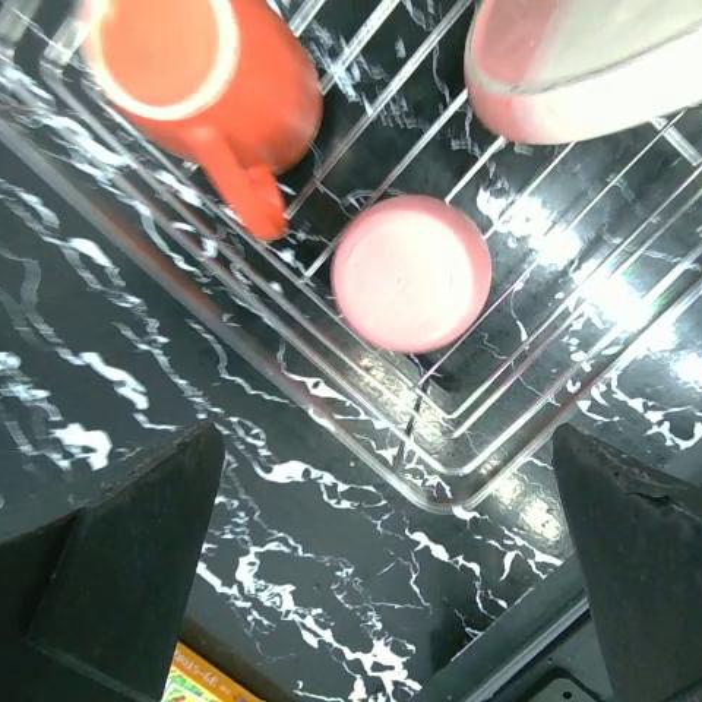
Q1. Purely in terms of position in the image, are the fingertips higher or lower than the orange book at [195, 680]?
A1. higher

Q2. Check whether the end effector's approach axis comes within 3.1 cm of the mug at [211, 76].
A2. no

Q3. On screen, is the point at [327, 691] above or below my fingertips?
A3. below

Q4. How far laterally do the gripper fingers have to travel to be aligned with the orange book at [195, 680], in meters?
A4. left: 0.139 m

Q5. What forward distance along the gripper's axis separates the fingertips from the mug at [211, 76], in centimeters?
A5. around 13.1 cm

